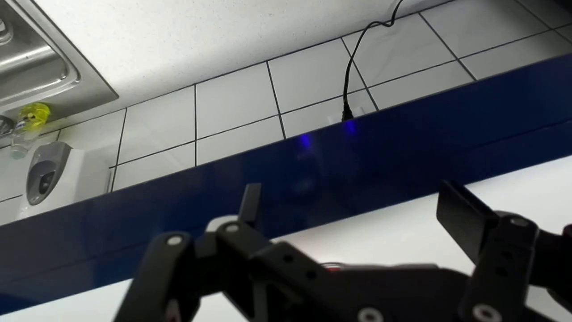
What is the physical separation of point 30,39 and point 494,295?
41.70 inches

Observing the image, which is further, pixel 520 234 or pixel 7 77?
pixel 7 77

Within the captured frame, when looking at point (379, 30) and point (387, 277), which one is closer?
point (387, 277)

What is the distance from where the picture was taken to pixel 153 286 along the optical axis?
0.086 metres

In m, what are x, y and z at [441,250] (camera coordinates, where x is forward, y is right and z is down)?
(0.343, 0.160, 0.098)

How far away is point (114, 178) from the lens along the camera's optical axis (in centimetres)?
74.9

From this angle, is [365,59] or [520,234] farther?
[365,59]

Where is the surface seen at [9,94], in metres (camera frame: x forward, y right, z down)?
(0.821, -0.704, -0.159)

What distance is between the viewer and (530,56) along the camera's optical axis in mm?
666

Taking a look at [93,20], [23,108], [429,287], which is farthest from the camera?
[23,108]

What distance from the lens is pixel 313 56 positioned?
0.830 metres

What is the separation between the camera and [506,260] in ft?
0.283

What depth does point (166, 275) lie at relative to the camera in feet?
0.295

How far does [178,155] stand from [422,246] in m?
0.564

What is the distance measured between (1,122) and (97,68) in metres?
0.308

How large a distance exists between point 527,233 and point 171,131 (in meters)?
0.785

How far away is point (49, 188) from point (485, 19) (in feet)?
3.291

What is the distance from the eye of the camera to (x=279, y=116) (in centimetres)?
74.0

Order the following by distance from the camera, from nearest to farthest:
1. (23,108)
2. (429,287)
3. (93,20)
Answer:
(429,287)
(93,20)
(23,108)

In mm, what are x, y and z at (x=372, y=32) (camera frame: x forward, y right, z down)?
(830, 213, -317)

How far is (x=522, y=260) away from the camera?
8.6cm

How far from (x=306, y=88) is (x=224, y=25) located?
0.242m

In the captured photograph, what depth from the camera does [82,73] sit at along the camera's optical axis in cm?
79.1
